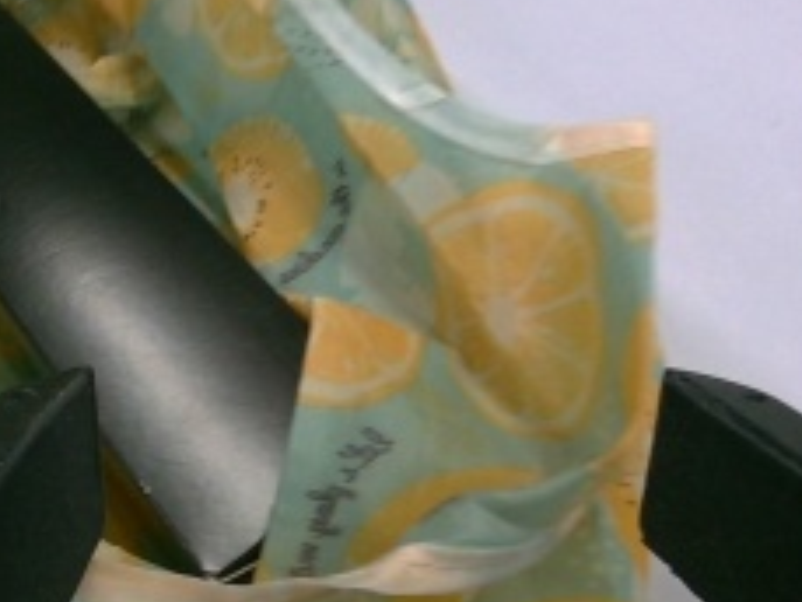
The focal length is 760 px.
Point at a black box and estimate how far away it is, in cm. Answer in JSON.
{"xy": [75, 274], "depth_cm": 16.0}
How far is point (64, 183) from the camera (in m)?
0.173
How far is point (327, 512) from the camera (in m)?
0.137
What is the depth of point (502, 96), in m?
0.277
